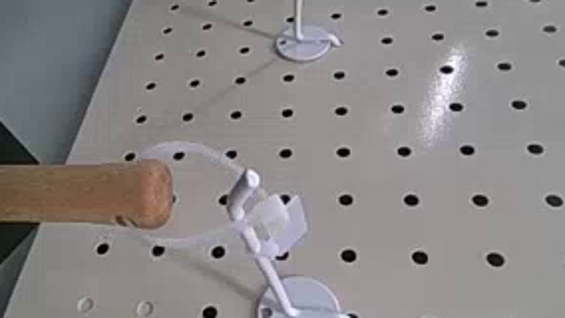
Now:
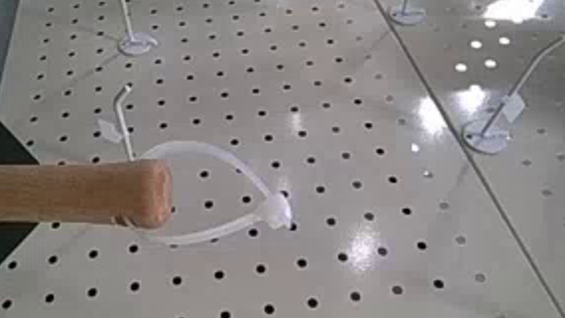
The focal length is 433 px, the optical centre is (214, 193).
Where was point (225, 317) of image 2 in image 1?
[411, 202]
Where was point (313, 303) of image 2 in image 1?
[555, 201]
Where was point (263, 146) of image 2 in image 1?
[473, 13]
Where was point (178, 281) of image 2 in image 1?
[344, 153]
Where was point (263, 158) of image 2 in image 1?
[473, 25]
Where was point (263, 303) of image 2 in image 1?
[471, 191]
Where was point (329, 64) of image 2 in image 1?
out of view
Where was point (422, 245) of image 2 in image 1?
out of view
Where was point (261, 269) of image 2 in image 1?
[468, 151]
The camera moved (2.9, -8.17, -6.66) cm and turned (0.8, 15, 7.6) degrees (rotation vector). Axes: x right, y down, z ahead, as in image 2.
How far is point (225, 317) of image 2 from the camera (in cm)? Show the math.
In image 1: (411, 202)
Lens distortion: small
Without the rotation = (411, 202) rotated by (-0.8, -15, -7.6) degrees = (286, 190)
Disparity in y = 190 − 317 = -127 px
Pixels from centre = 190 − 193 = -3 px
Depth = (focal length × move down − pixels from centre × move ahead) ÷ disparity = (433 × (-8.17) − (-3) × (-6.66)) ÷ (-127) = (-3537.61 − 19.98) ÷ (-127) = -3557.59 ÷ (-127) = 28.0 cm
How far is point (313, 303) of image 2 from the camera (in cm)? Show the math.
In image 1: (555, 201)
Lens distortion: small
Without the rotation = (555, 201) rotated by (-0.8, -15, -7.6) degrees = (399, 174)
Disparity in y = 174 − 303 = -129 px
Pixels from centre = 174 − 193 = -19 px
Depth = (focal length × move down − pixels from centre × move ahead) ÷ disparity = (433 × (-8.17) − (-19) × (-6.66)) ÷ (-129) = (-3537.61 − 126.54) ÷ (-129) = -3664.15 ÷ (-129) = 28.4 cm
